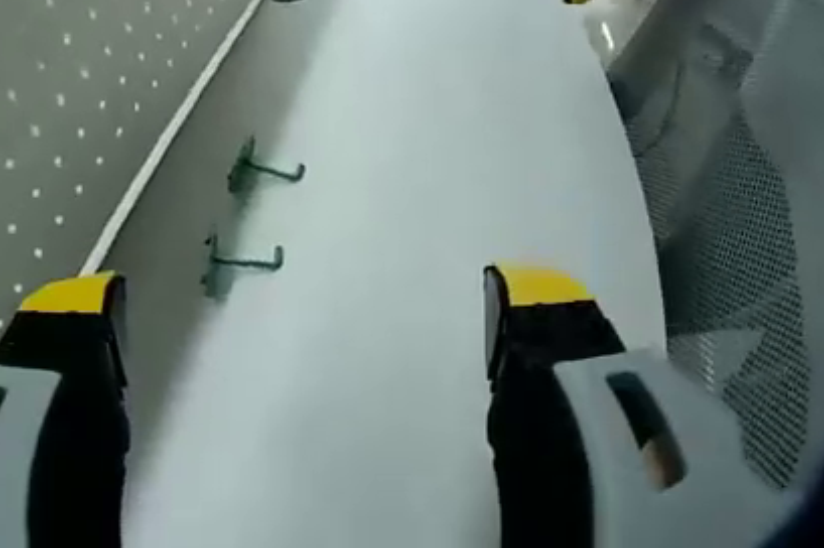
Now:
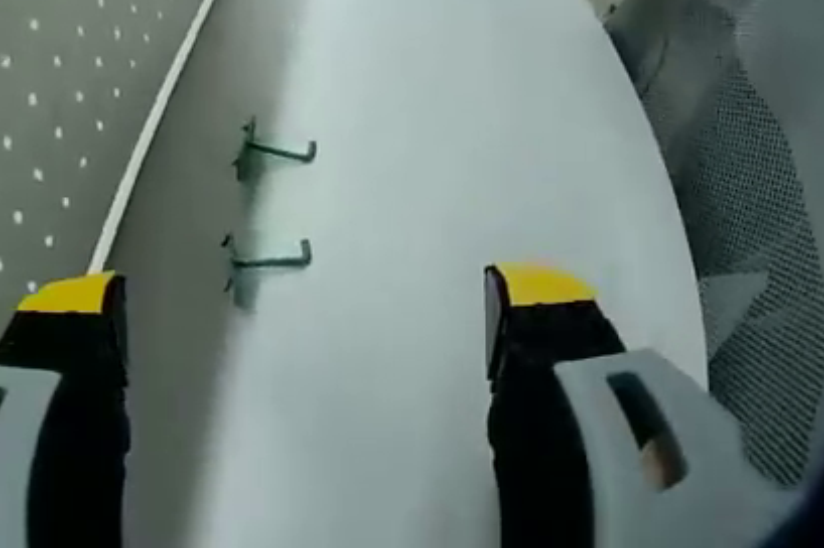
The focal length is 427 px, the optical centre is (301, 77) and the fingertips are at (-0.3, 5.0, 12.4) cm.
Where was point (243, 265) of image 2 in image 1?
[221, 262]
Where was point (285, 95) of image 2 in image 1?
[289, 122]
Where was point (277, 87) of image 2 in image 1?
[283, 114]
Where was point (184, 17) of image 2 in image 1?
[207, 48]
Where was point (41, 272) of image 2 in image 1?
[30, 276]
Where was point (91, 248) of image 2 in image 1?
[86, 253]
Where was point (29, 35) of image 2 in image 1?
[61, 50]
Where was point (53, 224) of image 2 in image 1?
[43, 239]
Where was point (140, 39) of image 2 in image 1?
[162, 63]
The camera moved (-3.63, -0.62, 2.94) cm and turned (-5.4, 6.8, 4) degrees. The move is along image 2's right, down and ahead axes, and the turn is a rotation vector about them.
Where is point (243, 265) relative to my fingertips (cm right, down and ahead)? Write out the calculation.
Same point in image 1: (221, 262)
Lens distortion: small
Corrected for the turn = (221, 262) rotated by (5.4, -6.8, -4) degrees = (183, 227)
Disparity in x = 183 - 243 = -60 px
Pixels from centre = 183 - 301 = -118 px
Depth = (focal length · move right - pixels from centre · move ahead) / disparity = (427 · (-3.63) - (-118) · 2.94) / (-60) = (-1550.01 - (-346.92)) / (-60) = -1203.09 / (-60) = 20.1 cm
Right of the camera ≈ -2.9 cm
Down from the camera ≈ 9.5 cm
Offset = (right, down, depth) - fingertips = (-2.9, 9.5, 20.1) - (-0.3, 5.0, 12.4) = (-2.6, 4.5, 7.7) cm
Between the fingers? no
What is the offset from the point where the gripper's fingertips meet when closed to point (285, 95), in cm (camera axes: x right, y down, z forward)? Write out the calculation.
Same point in image 1: (289, 122)
Lens distortion: small
Corrected for the turn = (289, 122) rotated by (5.4, -6.8, -4) degrees = (240, 84)
Disparity in x = 240 - 285 = -45 px
Pixels from centre = 240 - 301 = -61 px
Depth = (focal length · move right - pixels from centre · move ahead) / disparity = (427 · (-3.63) - (-61) · 2.94) / (-45) = (-1550.01 - (-179.34)) / (-45) = -1370.67 / (-45) = 30.5 cm
Right of the camera = (x - centre x) · depth / focal length = (285 - 301) · 30.5 / 427 = -1.1 cm
Down from the camera = (y - centre y) · depth / focal length = (95 - 77) · 30.5 / 427 = 1.3 cm
Offset = (right, down, depth) - fingertips = (-1.1, 1.3, 30.5) - (-0.3, 5.0, 12.4) = (-0.8, -3.7, 18.1) cm
Between the fingers? no
